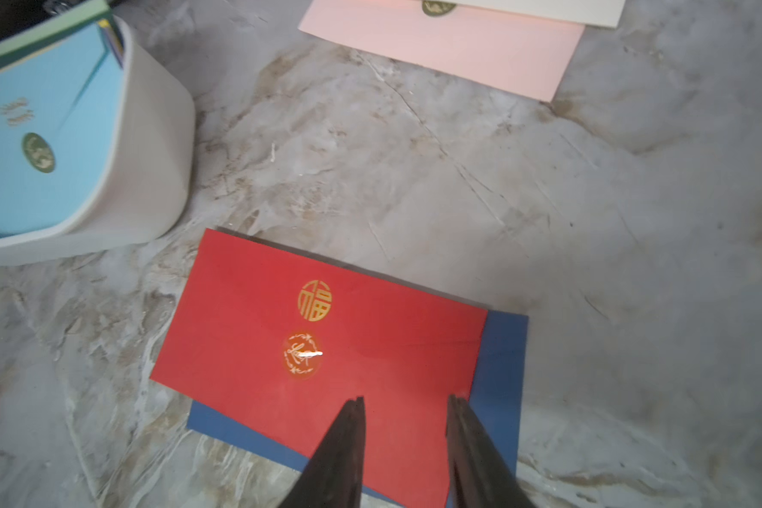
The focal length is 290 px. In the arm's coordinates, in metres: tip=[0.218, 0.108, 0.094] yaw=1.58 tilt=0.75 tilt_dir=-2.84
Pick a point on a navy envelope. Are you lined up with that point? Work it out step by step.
Navy envelope: pixel (504, 363)
Where the gripper would land, going straight down: (441, 375)
Offset right in the picture ≈ 0.035 m
Offset up in the picture ≈ 0.008 m
Picture right, in the arm's axes = (cos(yaw), sin(yaw)) = (cos(1.58), sin(1.58)) = (-0.009, 1.000)
Picture up, in the arm's axes = (-sin(yaw), cos(yaw)) = (-1.000, -0.009)
Move = offset right × picture right + offset up × picture up = 0.035 × (-0.009, 1.000) + 0.008 × (-1.000, -0.009) = (-0.008, 0.035) m
Goal = tip + move = (0.218, 0.108) + (-0.008, 0.035) = (0.210, 0.143) m
Distance to move = √((-0.008)² + 0.035²) = 0.036 m
Lined up (within 0.02 m)? 0.036 ≥ 0.02, so no
